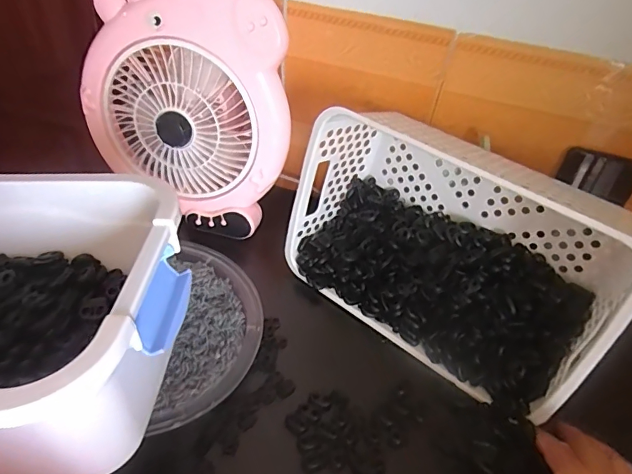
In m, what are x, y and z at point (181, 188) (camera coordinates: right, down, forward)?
(-0.168, -0.060, 0.579)

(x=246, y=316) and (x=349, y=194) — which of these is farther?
(x=349, y=194)

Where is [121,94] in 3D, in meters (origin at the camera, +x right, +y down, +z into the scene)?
(-0.221, -0.162, 0.522)

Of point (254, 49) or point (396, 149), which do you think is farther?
point (396, 149)

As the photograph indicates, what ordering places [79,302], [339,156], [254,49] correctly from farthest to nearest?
[339,156] → [254,49] → [79,302]

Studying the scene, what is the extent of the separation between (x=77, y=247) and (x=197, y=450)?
196mm

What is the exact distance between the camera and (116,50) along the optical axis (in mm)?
491

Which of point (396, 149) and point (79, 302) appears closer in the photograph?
point (79, 302)

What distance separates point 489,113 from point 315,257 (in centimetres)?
25.4

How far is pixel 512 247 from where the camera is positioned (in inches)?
19.60

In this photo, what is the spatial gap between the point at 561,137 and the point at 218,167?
383 mm

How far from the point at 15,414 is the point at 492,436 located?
0.368 metres

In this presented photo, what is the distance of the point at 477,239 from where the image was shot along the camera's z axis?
50.2cm

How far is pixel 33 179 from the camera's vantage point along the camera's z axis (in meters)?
0.341

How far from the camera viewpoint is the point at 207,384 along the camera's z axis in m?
0.427

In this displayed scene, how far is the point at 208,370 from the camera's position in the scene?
43.9 cm

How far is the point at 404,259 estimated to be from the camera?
51.2 cm

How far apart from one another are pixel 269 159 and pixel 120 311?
1.038 ft

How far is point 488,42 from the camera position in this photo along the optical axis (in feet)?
1.596

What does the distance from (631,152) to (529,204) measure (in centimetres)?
13.7

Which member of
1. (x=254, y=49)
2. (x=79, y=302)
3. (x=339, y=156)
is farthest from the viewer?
(x=339, y=156)

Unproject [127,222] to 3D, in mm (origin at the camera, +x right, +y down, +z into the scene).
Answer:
(-143, -11, 349)

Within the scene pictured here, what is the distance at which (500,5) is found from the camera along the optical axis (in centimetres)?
74.7
